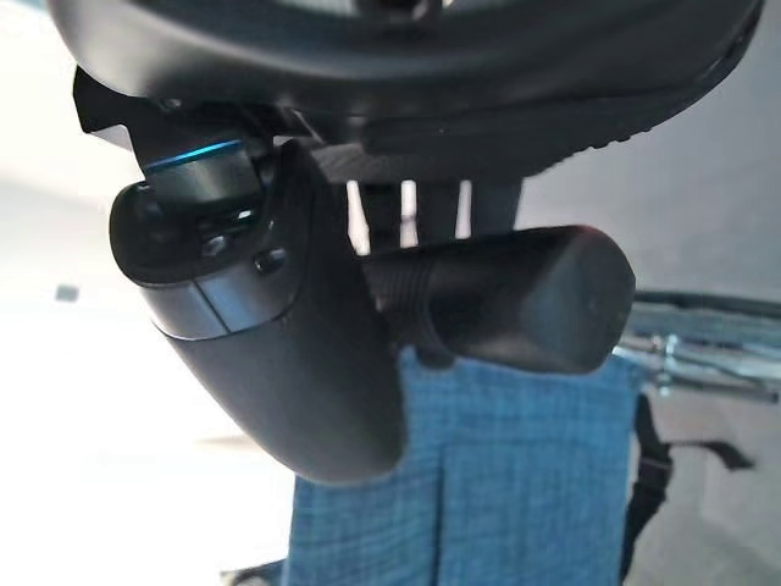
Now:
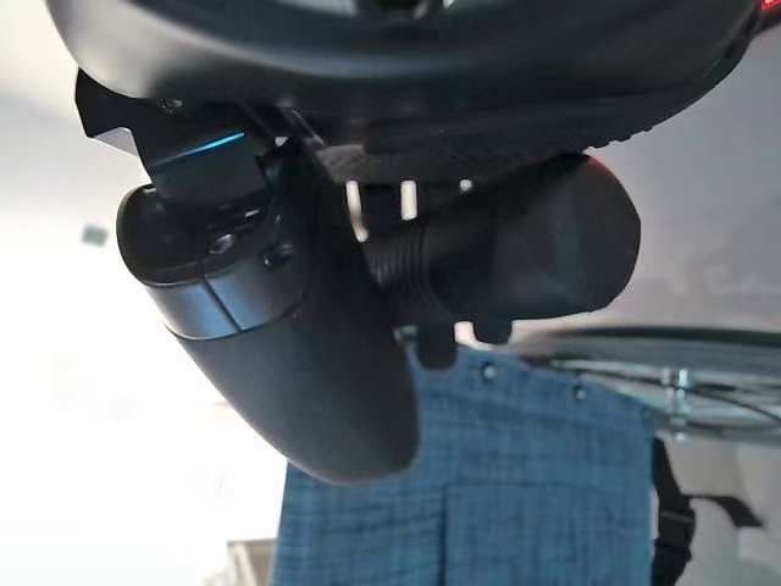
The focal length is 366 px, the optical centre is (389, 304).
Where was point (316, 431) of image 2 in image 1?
on the gripper
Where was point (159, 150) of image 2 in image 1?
on the gripper
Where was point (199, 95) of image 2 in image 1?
on the gripper
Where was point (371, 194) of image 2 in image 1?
moved
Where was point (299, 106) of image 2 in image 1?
on the gripper
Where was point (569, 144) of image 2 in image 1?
on the gripper
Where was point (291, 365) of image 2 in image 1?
on the gripper
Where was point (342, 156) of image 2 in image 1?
on the gripper
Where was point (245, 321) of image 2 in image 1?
moved
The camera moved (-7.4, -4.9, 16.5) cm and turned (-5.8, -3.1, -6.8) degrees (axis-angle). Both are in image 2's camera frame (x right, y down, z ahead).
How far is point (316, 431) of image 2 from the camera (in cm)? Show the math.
Match in image 1: it moves with the camera, so can't triangulate
Estimated depth: about 8.2 cm
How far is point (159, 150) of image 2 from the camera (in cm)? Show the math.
Match in image 1: it moves with the camera, so can't triangulate
Estimated depth: about 5.3 cm
